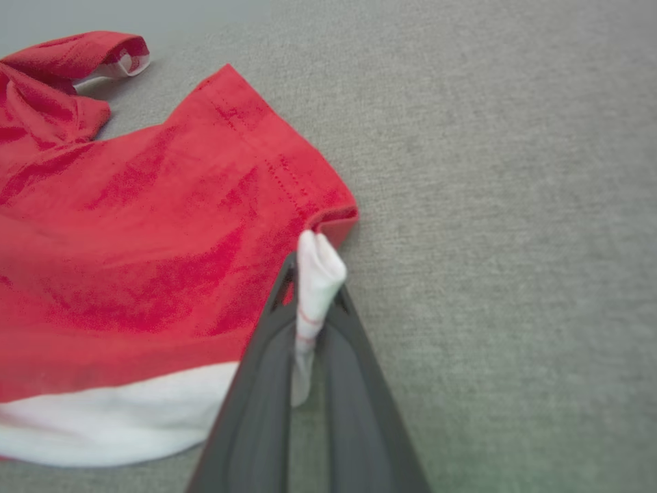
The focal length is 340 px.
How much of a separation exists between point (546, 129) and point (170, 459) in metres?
0.161

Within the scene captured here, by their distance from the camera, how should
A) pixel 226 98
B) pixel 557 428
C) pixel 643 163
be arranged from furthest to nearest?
pixel 226 98
pixel 643 163
pixel 557 428

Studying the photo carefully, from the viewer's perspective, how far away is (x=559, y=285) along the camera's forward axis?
89mm

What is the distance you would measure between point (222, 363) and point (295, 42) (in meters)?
0.187

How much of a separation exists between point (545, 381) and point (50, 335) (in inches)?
6.04

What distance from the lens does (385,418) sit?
60 mm

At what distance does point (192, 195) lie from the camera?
0.129 meters

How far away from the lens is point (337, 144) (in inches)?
5.36

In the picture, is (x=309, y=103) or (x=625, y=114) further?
(x=309, y=103)

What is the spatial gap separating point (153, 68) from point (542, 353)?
0.917 ft

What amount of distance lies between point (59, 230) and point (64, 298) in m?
0.036

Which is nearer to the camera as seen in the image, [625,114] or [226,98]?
[625,114]

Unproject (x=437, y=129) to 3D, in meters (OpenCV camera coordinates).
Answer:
(0.042, -0.045, 0.129)

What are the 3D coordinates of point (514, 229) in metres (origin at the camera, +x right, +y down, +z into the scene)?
(0.055, -0.005, 0.100)

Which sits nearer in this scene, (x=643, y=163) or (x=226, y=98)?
(x=643, y=163)

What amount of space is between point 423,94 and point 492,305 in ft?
0.314

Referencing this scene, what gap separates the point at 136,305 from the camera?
11.3 centimetres

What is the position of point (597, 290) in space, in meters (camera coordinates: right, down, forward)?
(0.069, 0.011, 0.087)

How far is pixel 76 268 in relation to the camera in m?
0.116

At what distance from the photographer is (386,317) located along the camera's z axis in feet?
0.314

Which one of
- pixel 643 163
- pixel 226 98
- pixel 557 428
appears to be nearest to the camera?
pixel 557 428

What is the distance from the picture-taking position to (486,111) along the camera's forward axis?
12.9 cm

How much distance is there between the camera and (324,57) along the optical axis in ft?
0.583
